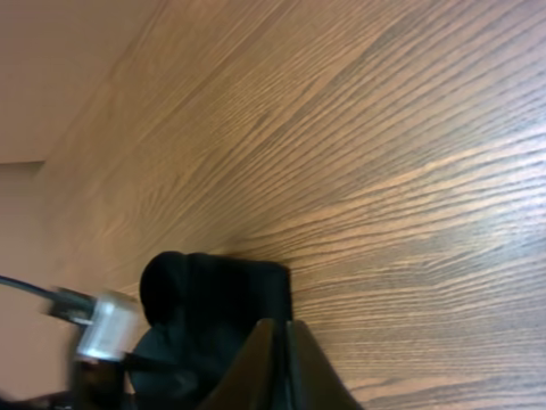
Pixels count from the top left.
### Relative to the camera, is the spot at (39,30) nearer than the spot at (396,208)? (Y/N)
N

### What's the camera depth reading for the spot at (63,126)? Roughly is fine.
Around 32 in.

### What's the 3D distance the spot at (96,390) to the spot at (330,351)? Roughly is fine.
It's about 8 in.

### distance camera the spot at (200,140)
Roughly is fine.
The depth is 19 in.

### quick check: the spot at (463,189) or the spot at (330,351) closer to cam?
The spot at (463,189) is closer to the camera.

### I'm checking: the spot at (96,390) further than 5 in from the camera? (Y/N)
Y

### Say how far the spot at (463,189) is from the spot at (39,30). Roughly is fine.
Close to 23 in.

